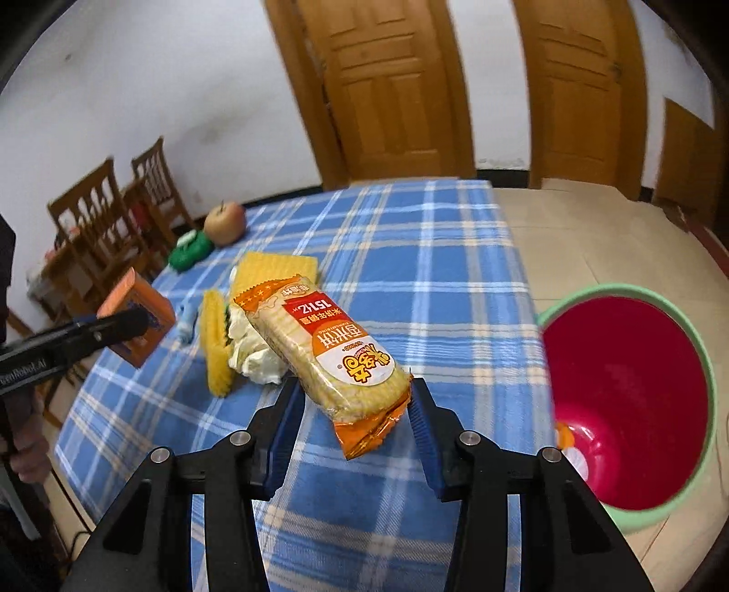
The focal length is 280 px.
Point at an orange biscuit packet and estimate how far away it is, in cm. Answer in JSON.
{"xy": [345, 370], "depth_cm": 10.6}
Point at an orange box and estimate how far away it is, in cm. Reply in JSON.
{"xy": [132, 290], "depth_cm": 13.2}
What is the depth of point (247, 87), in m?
1.233
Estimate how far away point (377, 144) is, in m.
1.689
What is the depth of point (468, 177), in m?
1.500
